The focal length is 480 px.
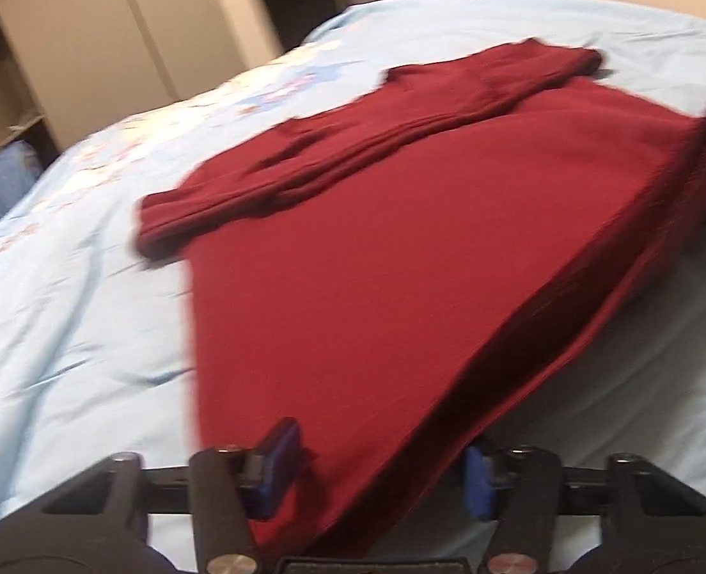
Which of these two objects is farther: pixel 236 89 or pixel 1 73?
pixel 1 73

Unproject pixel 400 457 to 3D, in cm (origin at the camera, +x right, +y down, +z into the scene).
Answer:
(1.3, 4.8, 13.0)

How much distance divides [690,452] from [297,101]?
2.428 ft

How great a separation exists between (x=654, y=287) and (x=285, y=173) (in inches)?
12.43

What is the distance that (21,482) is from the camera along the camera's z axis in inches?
8.40

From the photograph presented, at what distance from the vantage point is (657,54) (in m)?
0.42

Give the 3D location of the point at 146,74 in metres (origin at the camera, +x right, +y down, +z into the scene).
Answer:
(-1.294, -1.330, 2.573)

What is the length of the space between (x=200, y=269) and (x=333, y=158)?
0.15 m

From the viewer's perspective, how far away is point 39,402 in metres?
0.27

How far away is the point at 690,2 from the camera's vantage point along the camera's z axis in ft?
3.90

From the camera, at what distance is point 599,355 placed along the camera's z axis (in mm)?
165

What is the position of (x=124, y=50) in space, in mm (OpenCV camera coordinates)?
(-1430, -1477, 2458)

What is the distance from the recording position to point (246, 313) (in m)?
0.26

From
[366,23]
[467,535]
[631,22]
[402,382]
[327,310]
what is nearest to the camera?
[467,535]

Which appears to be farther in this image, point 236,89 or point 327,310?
point 236,89

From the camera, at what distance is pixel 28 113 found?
2766 mm

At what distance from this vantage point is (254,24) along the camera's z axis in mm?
2622

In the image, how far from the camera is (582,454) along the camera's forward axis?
0.14 meters

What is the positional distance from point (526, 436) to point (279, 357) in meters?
0.12

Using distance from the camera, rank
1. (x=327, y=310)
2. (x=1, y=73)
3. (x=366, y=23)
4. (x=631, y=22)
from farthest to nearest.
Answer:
(x=1, y=73)
(x=366, y=23)
(x=631, y=22)
(x=327, y=310)

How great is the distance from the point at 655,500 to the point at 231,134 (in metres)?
0.77

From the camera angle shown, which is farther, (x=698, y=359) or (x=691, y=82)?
(x=691, y=82)

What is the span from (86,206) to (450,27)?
0.77 metres
